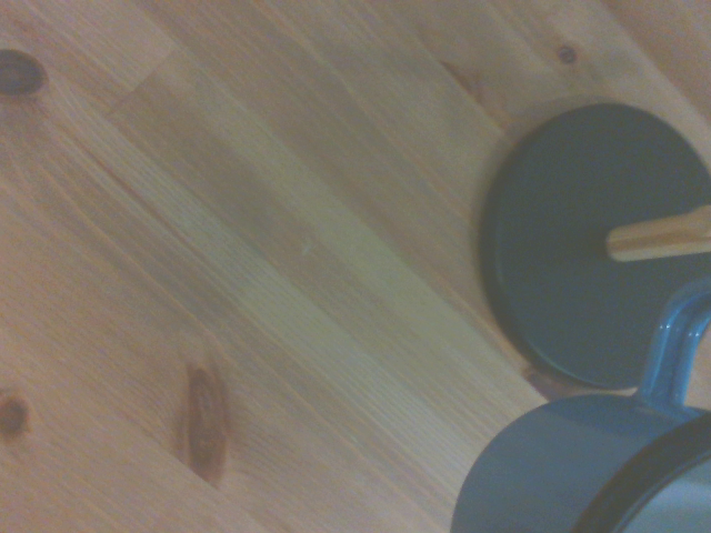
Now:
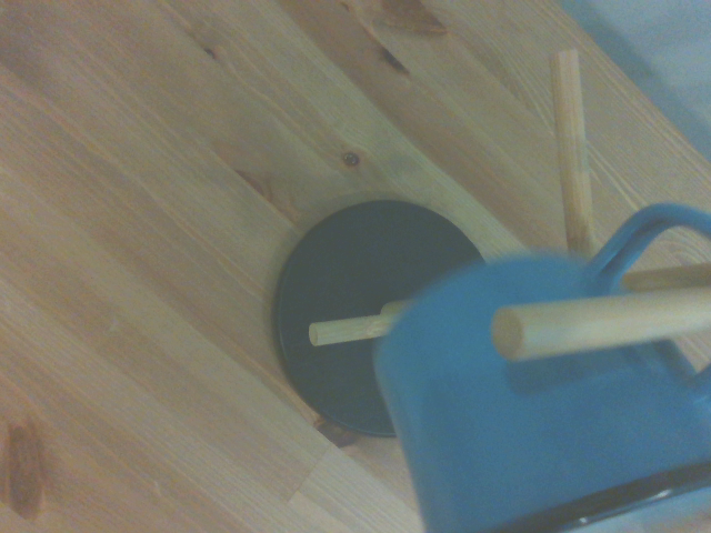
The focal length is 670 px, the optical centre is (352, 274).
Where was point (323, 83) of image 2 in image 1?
out of view
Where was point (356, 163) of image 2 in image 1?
[572, 60]
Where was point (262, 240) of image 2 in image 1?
[469, 150]
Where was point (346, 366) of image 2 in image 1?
[567, 307]
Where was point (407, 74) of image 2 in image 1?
out of view
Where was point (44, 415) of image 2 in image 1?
[229, 354]
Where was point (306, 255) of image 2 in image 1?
[524, 170]
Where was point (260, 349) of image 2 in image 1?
[466, 282]
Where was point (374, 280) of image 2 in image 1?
[599, 204]
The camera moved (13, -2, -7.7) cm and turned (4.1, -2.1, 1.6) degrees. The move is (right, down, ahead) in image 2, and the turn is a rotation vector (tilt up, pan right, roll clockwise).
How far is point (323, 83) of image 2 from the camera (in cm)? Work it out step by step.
In image 1: out of view, so can't triangulate
Depth: about 45.6 cm
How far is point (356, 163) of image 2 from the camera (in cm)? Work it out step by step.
In image 1: (572, 60)
Lens distortion: small
With the camera's turn undone = (572, 60) rotated by (-4.1, 2.1, -1.6) degrees = (589, 103)
Parallax in x = 589 - 356 = 233 px
Pixels from centre = 589 - 352 = 237 px
Depth = (focal length * move right - pixels from centre * move ahead) / parallax = (670 * 13 - 237 * (-7.7)) / 233 = (8710 - (-1824.9)) / 233 = 10534.9 / 233 = 45.2 cm
